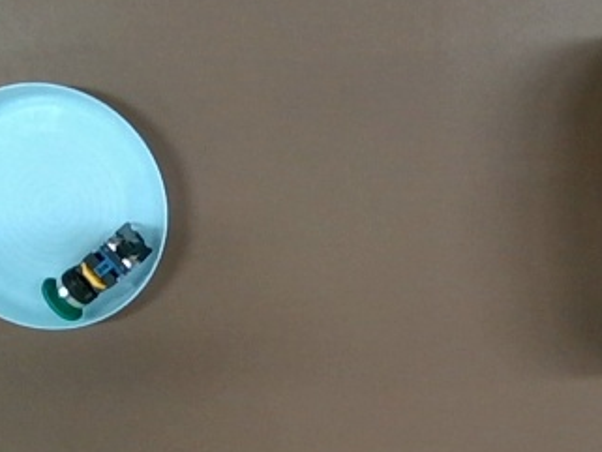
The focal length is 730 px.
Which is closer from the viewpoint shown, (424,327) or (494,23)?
(494,23)

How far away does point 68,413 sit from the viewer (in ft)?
1.938

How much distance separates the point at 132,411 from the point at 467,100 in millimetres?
357

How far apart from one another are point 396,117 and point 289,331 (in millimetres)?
183

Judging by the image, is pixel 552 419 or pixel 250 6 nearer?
pixel 250 6

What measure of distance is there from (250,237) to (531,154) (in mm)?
218

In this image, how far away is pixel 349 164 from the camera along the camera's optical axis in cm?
53.9

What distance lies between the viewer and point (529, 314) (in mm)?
550

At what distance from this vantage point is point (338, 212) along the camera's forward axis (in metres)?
0.546

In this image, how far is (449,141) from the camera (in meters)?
0.531

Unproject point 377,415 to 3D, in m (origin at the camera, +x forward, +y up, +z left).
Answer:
(0.574, -0.151, -0.061)

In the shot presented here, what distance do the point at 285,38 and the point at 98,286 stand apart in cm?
22.3

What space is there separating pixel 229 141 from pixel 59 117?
128mm

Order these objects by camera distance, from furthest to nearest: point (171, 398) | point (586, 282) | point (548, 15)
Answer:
point (171, 398) → point (586, 282) → point (548, 15)

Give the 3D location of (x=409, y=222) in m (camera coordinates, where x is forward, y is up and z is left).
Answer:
(0.544, 0.003, -0.082)

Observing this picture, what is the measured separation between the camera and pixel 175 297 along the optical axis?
1.859ft

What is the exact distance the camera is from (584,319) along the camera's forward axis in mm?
548

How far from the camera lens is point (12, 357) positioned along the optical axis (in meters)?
0.585

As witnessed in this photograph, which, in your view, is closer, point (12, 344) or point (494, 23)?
point (494, 23)

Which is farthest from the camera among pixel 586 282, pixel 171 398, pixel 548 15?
pixel 171 398

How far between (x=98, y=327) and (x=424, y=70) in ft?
1.043

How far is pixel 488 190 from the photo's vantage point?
0.535 meters

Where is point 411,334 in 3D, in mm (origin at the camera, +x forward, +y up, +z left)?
(559, -84, -86)
